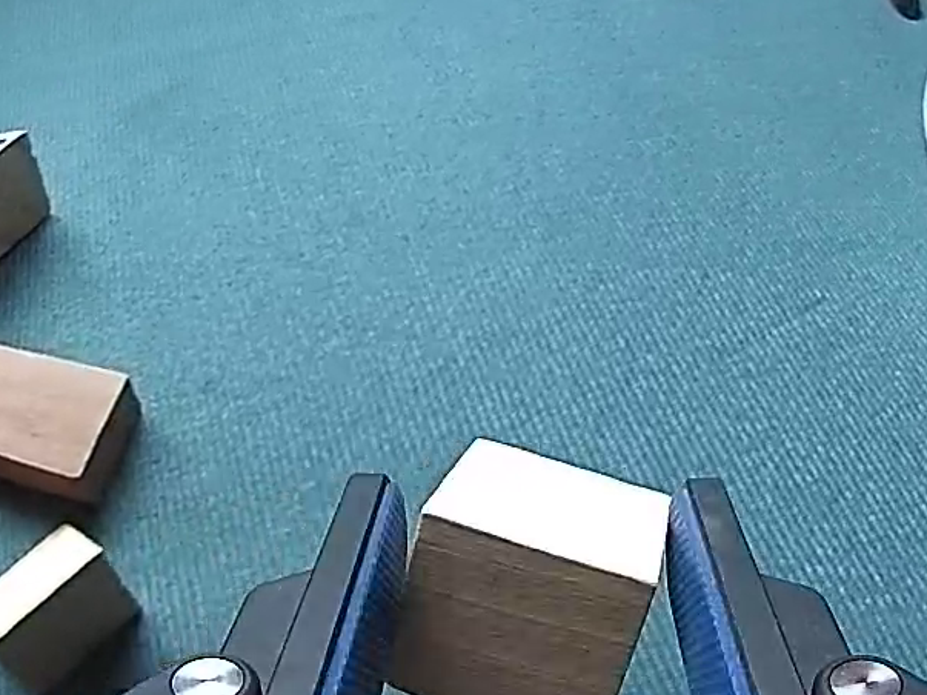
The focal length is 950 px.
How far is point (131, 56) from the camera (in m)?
0.299
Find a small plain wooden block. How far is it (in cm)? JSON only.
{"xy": [45, 423], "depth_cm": 18.3}
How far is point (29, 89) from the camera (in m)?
0.284
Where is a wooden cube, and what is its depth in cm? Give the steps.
Location: (540, 561)
Edge pixels: (411, 557), (640, 628)
Apparent span = √((640 − 411)² + (628 − 557)²) = 240 px
Real span ≈ 2.9 cm
Depth = focal length × real span / apparent span = 950 × 2.9 / 240 = 11.5 cm
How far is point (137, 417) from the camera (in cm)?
20.0
